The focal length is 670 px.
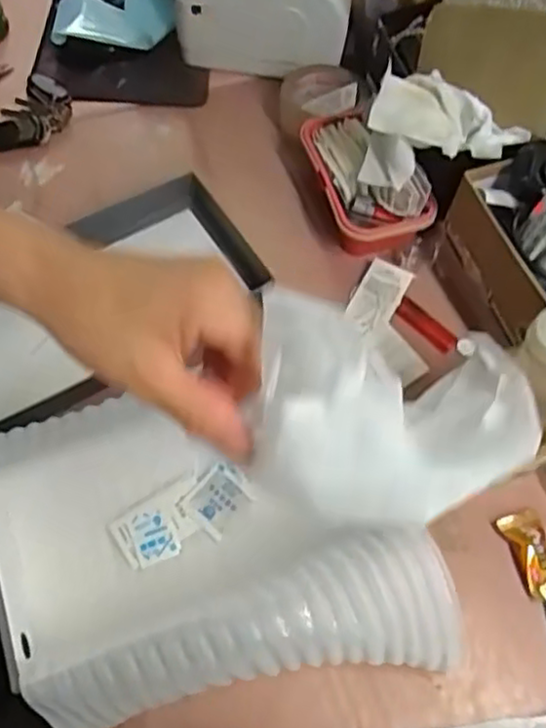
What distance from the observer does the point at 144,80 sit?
0.778m

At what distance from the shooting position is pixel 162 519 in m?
0.558

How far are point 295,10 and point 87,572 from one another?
576 millimetres

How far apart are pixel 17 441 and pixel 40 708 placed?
179 mm

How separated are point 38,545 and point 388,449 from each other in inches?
13.86

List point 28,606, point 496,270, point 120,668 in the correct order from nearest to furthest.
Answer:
1. point 120,668
2. point 28,606
3. point 496,270

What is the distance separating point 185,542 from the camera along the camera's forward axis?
554mm

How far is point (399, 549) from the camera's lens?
1.528 ft

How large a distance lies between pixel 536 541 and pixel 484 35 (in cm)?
47.1

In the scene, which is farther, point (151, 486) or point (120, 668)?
point (151, 486)

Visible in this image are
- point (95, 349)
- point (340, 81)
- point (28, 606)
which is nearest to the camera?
point (95, 349)

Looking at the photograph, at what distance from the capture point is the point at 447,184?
652 mm

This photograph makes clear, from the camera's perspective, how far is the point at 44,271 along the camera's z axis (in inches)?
11.57

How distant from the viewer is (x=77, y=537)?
53.4 centimetres

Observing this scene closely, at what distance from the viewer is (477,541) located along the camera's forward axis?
1.902 ft

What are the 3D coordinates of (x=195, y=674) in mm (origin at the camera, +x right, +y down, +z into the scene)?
(-50, 195, 436)

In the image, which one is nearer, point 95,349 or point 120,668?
point 95,349

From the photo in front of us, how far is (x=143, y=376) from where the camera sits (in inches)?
11.44

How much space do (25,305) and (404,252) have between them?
470 millimetres

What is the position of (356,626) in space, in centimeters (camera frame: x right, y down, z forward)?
(5.3, 16.8, 45.1)

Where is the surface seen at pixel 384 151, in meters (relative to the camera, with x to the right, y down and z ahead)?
(0.104, -0.200, 0.627)

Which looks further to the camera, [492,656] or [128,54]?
[128,54]

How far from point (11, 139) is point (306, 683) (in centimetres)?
61.8
